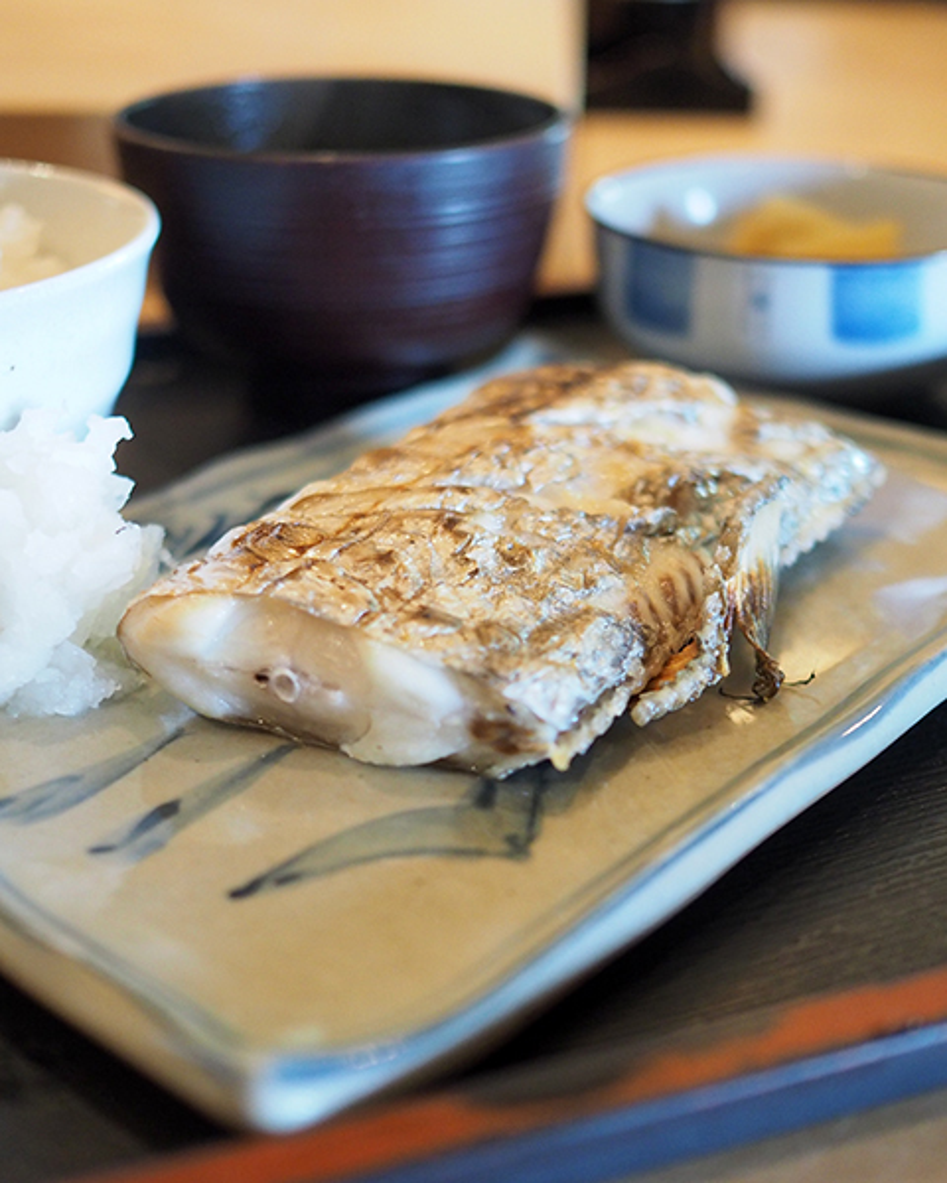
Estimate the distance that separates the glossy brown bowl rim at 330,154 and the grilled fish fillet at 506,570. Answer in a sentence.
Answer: I get 6.4 inches.
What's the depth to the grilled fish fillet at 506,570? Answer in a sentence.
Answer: I'd say 12.5 inches.
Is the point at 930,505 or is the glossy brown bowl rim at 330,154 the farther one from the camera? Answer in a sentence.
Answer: That would be the glossy brown bowl rim at 330,154.
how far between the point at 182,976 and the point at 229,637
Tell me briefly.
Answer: Approximately 2.5 inches.
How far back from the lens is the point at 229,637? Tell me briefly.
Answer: Close to 12.3 inches.
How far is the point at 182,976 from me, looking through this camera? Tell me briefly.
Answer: Maybe 10.8 inches.
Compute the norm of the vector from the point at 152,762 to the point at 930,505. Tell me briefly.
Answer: 6.8 inches
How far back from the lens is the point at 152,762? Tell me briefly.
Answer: Maybe 12.2 inches.
